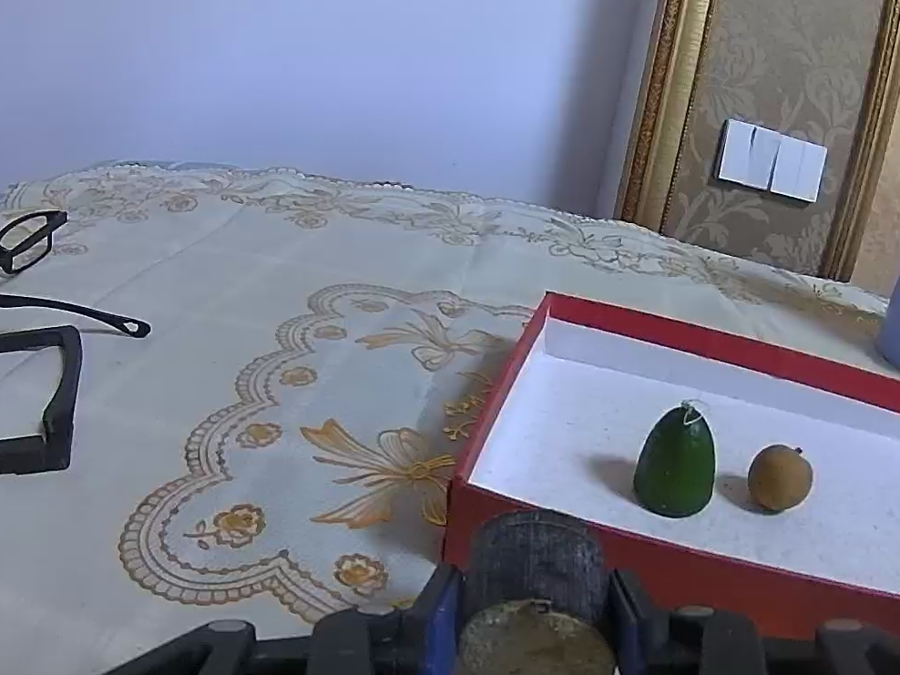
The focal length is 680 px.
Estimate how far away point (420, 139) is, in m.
0.898
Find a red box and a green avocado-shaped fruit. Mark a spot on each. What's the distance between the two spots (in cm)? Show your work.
Red box: pixel (879, 412), depth ≈ 34.5 cm
Green avocado-shaped fruit: pixel (677, 461), depth ≈ 24.4 cm
Difference in the image plane ≈ 14.0 cm
Depth difference = 34.5 - 24.4 = 10.1 cm
Straight-line distance = √(difference in the image plane² + depth difference²) = √(14.0² + 10.1²) = 17.3 cm
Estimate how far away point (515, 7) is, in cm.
82.6
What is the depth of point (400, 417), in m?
0.281
